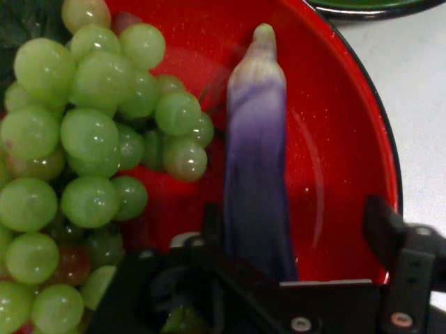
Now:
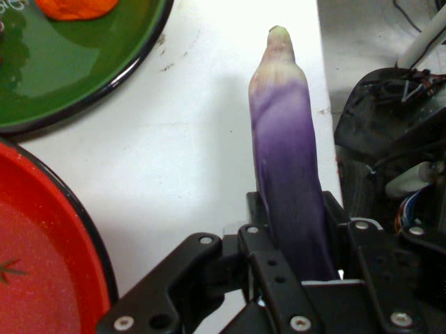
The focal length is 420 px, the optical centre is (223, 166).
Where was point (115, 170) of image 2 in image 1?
[385, 86]
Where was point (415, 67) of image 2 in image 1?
out of view
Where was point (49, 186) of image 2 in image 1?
[362, 85]
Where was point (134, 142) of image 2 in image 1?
[411, 61]
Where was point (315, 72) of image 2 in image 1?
out of view
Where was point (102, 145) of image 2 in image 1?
[378, 55]
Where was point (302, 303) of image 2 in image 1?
on the gripper
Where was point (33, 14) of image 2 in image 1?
out of view
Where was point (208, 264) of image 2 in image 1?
moved
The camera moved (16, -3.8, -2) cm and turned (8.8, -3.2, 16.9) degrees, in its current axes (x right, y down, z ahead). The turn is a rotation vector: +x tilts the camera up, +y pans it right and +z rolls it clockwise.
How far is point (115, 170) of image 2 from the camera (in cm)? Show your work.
In image 1: (385, 86)
Lens distortion: small
Without the rotation = (385, 86) rotated by (-8.8, 3.2, -16.9) degrees = (387, 103)
Disparity in x = 387 - 115 = 272 px
Pixels from centre = 387 - 223 = 164 px
Depth = (focal length × move right - pixels from centre × move ahead) / disparity = (420 × 16 - 164 × (-2)) / 272 = (6720 - (-328)) / 272 = 7048 / 272 = 25.9 cm
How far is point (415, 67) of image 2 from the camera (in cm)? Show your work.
In image 1: out of view, so can't triangulate
Depth ≈ 83.3 cm
